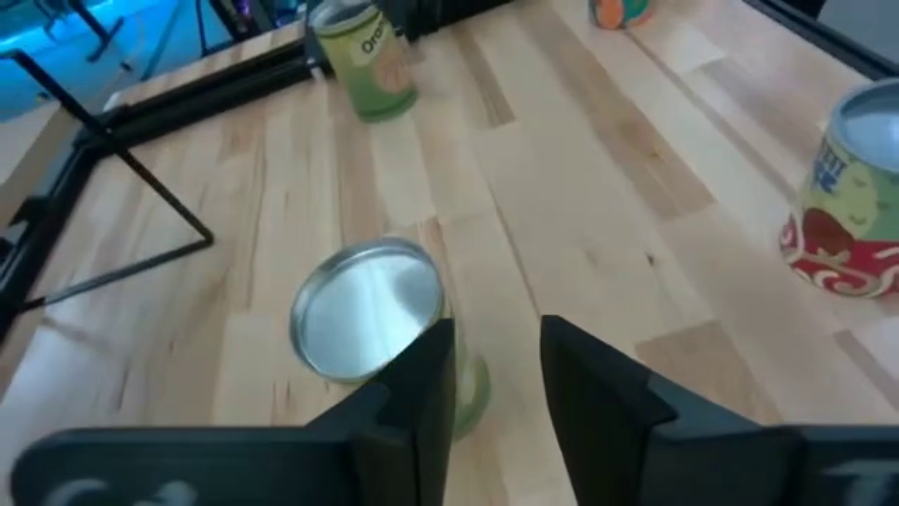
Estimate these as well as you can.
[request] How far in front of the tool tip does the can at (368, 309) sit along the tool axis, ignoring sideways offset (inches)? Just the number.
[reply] 2.8
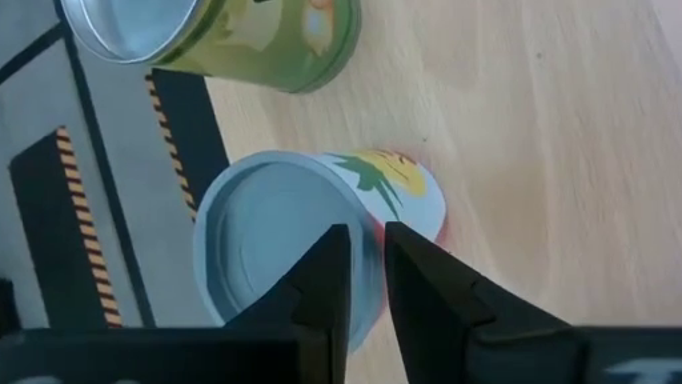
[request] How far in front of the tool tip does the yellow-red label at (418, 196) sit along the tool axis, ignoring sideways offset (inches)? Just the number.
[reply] 1.9
